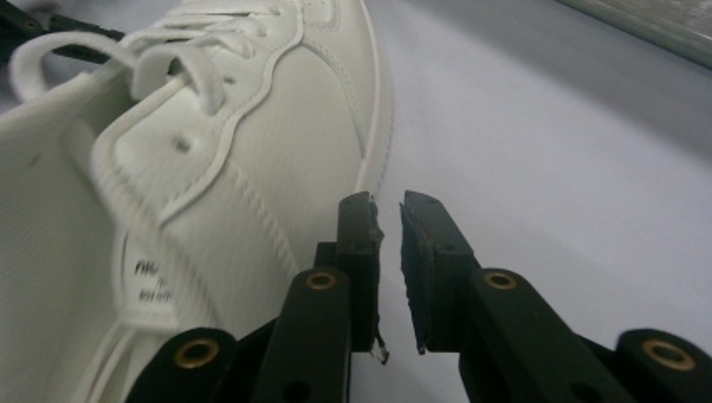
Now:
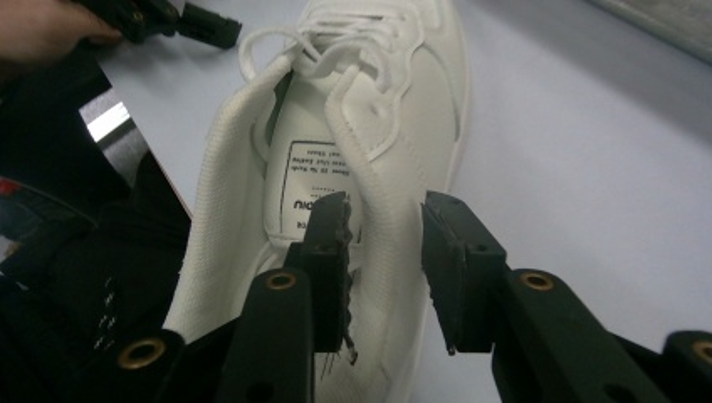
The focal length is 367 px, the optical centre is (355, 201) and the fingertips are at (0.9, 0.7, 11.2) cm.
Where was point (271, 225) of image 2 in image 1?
[114, 296]
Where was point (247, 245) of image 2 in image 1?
[89, 326]
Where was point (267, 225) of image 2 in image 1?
[113, 296]
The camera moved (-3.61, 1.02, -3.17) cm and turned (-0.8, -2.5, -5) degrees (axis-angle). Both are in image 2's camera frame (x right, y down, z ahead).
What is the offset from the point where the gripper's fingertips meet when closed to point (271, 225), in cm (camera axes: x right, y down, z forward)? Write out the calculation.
Same point in image 1: (114, 296)
Lens distortion: small
Corrected for the turn = (114, 296) rotated by (0.8, 2.5, 5) degrees = (130, 268)
Shift in x = 130 − 271 = -141 px
Pixels from centre = 130 − 355 = -225 px
Depth = (focal length × move right − pixels from centre × move ahead) ÷ shift = (367 × (-3.61) − (-225) × (-3.17)) ÷ (-141) = (-1324.87 − 713.25) ÷ (-141) = -2038.12 ÷ (-141) = 14.5 cm
Right of the camera = (x − centre x) × depth ÷ focal length = (271 − 355) × 14.5 ÷ 367 = -3.3 cm
Down from the camera = (y − centre y) × depth ÷ focal length = (225 − 201) × 14.5 ÷ 367 = 0.9 cm
From the fingertips = (right, down, depth) − fingertips = (-3.3, 0.9, 14.5) − (0.9, 0.7, 11.2) = (-4.2, 0.2, 3.3) cm
Between the fingers? no
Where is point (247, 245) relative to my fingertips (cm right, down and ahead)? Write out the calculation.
Same point in image 1: (89, 326)
Lens distortion: small
Corrected for the turn = (89, 326) rotated by (0.8, 2.5, 5) degrees = (105, 295)
Shift in x = 105 − 247 = -142 px
Pixels from centre = 105 − 355 = -250 px
Depth = (focal length × move right − pixels from centre × move ahead) ÷ shift = (367 × (-3.61) − (-250) × (-3.17)) ÷ (-142) = (-1324.87 − 792.5) ÷ (-142) = -2117.37 ÷ (-142) = 14.9 cm
Right of the camera = (x − centre x) × depth ÷ focal length = (247 − 355) × 14.9 ÷ 367 = -4.4 cm
Down from the camera = (y − centre y) × depth ÷ focal length = (245 − 201) × 14.9 ÷ 367 = 1.8 cm
From the fingertips = (right, down, depth) − fingertips = (-4.4, 1.8, 14.9) − (0.9, 0.7, 11.2) = (-5.3, 1.1, 3.7) cm
Between the fingers? no
